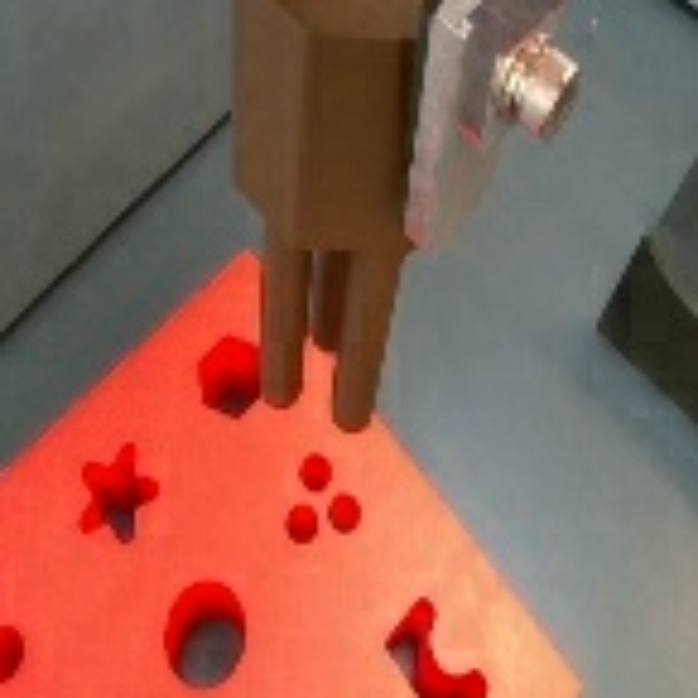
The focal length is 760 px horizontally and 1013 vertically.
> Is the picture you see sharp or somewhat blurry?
It is somewhat blurry and low in resolution.
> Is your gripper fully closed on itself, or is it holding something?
It appears to be closed around a brown pronged piece rather than fully closed on itself.
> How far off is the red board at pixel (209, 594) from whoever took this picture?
approx. 35.4 cm
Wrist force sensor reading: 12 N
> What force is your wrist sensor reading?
My wrist force sensor is reading 12 N.
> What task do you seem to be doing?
Inserting a three-pronged peg into matching holes
